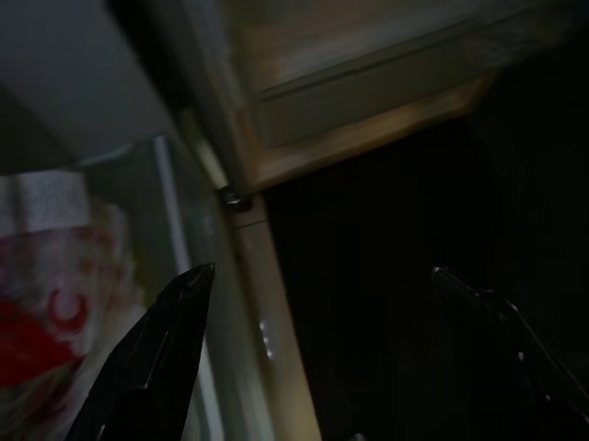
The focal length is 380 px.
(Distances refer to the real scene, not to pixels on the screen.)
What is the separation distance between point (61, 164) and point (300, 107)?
32.0 centimetres

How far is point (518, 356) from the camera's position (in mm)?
72

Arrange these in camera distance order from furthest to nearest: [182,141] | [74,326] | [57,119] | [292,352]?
[292,352], [182,141], [57,119], [74,326]

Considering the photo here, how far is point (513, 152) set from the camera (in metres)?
0.83

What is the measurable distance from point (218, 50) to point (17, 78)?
0.20 m

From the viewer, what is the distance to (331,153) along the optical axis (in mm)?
764

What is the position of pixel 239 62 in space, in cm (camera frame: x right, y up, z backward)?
(-6.5, 17.4, -41.7)

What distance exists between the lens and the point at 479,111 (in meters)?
0.86

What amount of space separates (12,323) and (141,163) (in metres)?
0.25

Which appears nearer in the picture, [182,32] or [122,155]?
[182,32]

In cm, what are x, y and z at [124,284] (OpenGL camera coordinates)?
(-19.1, -7.2, -41.1)

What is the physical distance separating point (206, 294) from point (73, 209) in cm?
34.1

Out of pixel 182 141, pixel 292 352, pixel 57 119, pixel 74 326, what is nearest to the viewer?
pixel 74 326

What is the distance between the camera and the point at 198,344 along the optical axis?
95 millimetres

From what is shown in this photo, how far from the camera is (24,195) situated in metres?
0.36

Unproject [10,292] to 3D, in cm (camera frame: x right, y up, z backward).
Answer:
(-25.2, -6.5, -32.8)

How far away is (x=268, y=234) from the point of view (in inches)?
30.65

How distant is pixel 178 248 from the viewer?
1.460ft

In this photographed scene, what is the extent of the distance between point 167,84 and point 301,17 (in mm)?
175

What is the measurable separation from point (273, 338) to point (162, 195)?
36.5cm

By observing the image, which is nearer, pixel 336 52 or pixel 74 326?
pixel 74 326

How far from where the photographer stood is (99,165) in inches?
19.81

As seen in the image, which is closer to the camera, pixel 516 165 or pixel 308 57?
pixel 308 57
